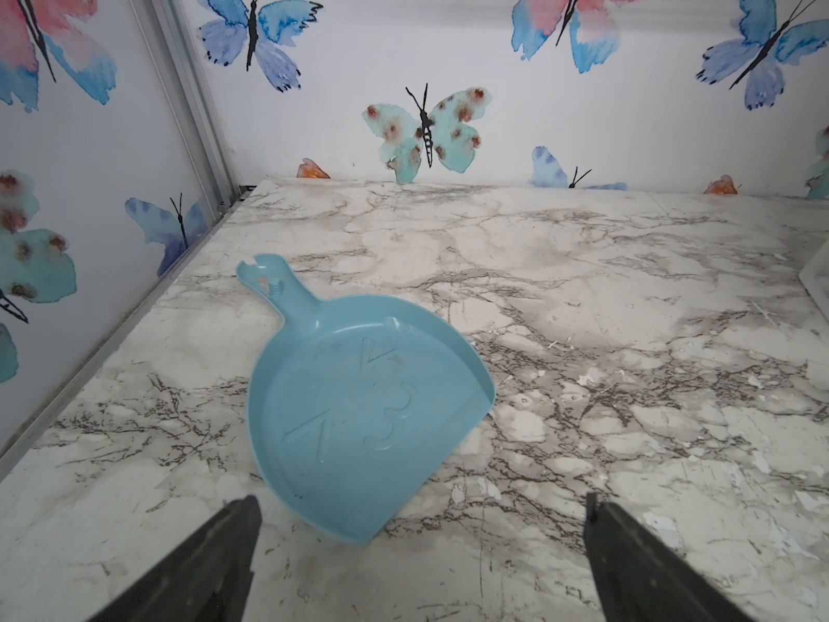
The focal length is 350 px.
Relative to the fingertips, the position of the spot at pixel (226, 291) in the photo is higher.
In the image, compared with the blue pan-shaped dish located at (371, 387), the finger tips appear lower.
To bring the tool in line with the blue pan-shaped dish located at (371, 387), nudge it left.
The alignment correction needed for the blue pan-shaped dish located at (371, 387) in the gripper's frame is 32 millimeters to the left and 54 millimeters down.
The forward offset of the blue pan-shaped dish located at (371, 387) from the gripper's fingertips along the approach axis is 123 millimeters.
